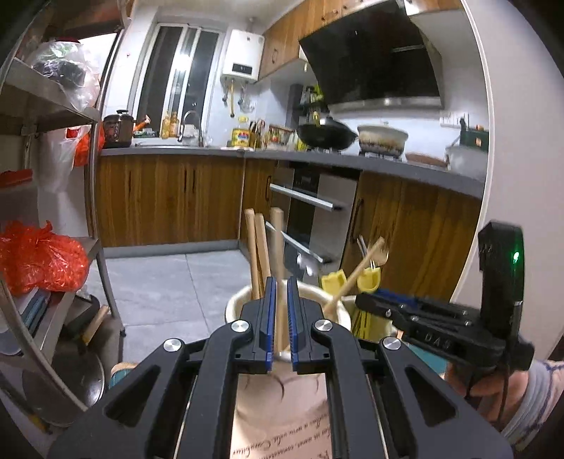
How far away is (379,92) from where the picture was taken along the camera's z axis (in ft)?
3.252

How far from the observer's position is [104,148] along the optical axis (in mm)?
1048

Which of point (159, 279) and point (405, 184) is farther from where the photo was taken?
point (159, 279)

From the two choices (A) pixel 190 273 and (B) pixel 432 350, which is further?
(A) pixel 190 273

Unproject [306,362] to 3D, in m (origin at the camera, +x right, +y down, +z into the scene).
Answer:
(0.009, 0.045, 0.066)

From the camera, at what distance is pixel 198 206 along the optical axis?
1475 millimetres

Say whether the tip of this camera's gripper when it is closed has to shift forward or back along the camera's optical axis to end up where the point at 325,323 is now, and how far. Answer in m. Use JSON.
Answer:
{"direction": "back", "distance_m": 0.051}

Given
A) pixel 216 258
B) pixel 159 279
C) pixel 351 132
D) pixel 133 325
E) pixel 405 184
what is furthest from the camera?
pixel 216 258

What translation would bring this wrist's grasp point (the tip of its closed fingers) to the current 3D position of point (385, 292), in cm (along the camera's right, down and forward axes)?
(10.8, 2.6, 6.6)

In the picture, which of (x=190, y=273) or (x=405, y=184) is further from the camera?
(x=190, y=273)

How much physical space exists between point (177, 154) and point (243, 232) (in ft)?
2.474

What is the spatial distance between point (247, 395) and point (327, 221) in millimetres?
751

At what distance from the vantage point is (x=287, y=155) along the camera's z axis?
0.995 m

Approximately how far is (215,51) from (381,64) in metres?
1.735

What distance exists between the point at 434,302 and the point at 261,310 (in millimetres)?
190

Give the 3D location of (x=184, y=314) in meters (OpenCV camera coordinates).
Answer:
(-0.474, 0.410, 0.956)

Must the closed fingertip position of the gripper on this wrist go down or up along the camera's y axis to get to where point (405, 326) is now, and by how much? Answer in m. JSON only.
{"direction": "down", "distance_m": 0.035}

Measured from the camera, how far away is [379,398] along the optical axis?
5.3 cm

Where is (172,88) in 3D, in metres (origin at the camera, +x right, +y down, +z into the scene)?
(-1.046, -1.394, 1.578)

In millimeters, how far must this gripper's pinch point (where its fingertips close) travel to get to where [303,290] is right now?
45

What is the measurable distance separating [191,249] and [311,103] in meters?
1.481

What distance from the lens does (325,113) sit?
1.503 metres

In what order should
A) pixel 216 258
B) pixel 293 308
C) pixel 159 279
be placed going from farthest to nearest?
pixel 216 258
pixel 159 279
pixel 293 308

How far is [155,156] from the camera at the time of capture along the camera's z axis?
1207 millimetres

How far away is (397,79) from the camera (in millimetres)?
825

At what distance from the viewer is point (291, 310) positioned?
0.297 feet

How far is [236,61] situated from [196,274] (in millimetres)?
1860
